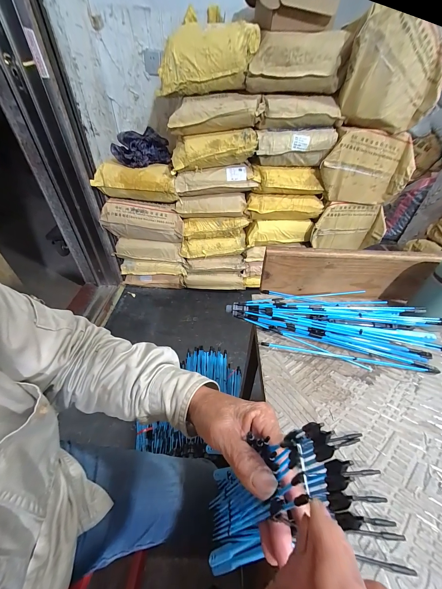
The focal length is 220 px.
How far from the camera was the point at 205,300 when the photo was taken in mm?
1566

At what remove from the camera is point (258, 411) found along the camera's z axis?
0.196 m

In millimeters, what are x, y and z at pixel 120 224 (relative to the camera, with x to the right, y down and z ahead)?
(-569, -401, 1264)

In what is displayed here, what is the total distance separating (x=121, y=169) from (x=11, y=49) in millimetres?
479

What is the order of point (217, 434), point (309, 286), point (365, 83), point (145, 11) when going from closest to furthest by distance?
point (217, 434) → point (309, 286) → point (365, 83) → point (145, 11)

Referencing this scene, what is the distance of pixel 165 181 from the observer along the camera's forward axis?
45.43 inches

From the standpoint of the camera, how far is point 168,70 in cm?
89.4

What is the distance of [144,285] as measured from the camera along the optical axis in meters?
1.535

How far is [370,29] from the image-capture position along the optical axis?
0.774 meters

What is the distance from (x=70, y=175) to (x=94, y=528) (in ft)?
4.338

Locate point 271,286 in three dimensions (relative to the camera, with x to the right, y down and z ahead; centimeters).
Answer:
(9.8, -1.5, 43.6)

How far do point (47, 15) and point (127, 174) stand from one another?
52.2 centimetres

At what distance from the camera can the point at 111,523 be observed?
13.49 inches

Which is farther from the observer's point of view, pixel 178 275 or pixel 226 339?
pixel 178 275

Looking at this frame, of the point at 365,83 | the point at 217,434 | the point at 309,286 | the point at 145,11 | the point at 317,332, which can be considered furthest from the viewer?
the point at 145,11

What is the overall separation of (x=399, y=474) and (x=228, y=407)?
209 mm

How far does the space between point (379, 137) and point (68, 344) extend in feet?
4.574

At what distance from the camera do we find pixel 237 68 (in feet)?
2.787

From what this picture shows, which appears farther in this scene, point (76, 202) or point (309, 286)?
point (76, 202)

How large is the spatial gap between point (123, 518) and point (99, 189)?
1.304 metres

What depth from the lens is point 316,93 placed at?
37.61 inches

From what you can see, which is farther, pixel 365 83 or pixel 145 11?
pixel 145 11

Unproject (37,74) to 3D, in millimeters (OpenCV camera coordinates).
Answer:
(-707, -845, 856)
